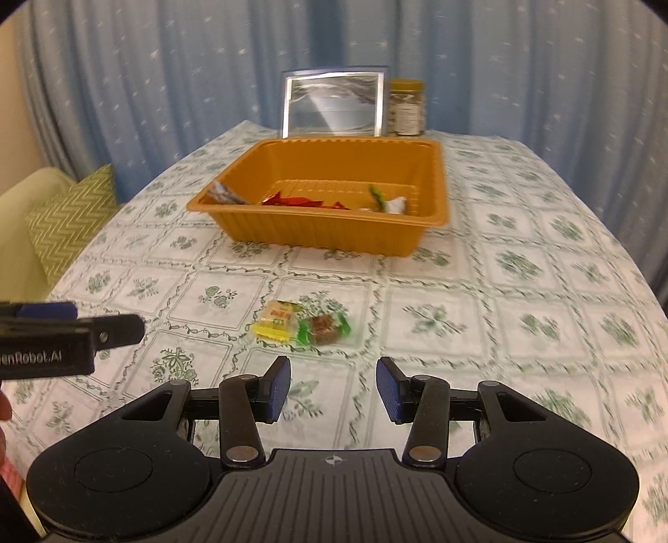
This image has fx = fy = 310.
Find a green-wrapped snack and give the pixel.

326,328

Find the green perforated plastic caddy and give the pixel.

There isn't a green perforated plastic caddy in this view.

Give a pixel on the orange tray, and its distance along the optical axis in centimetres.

326,233, 30 centimetres

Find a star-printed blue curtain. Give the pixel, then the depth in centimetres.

166,62, 65 centimetres

